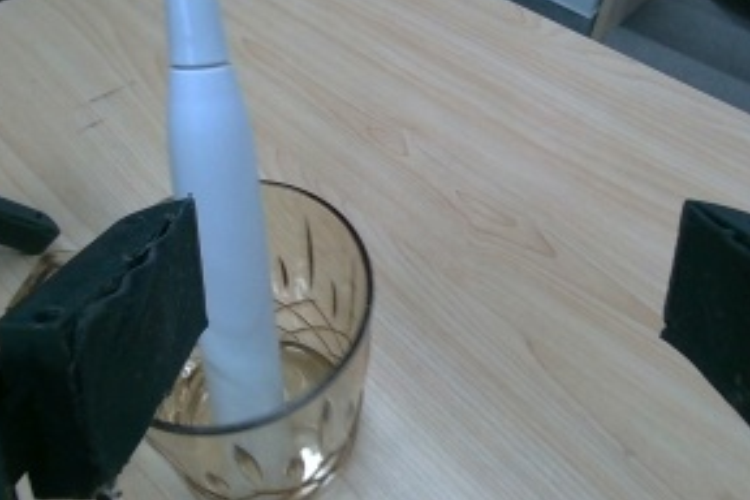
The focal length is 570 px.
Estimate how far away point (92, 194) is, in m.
0.30
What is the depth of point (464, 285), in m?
0.27
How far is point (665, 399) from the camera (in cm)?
24.1
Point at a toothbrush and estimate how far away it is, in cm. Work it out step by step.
Pixel: (214, 167)
Edge pixels: (171, 153), (251, 143)
Size in the image = √((251 - 171)² + (153 - 143)²) = 81 px
Actual size ≈ 2.1 cm
Depth = focal length · actual size / size in the image = 570 · 2.1 / 81 = 14.8 cm
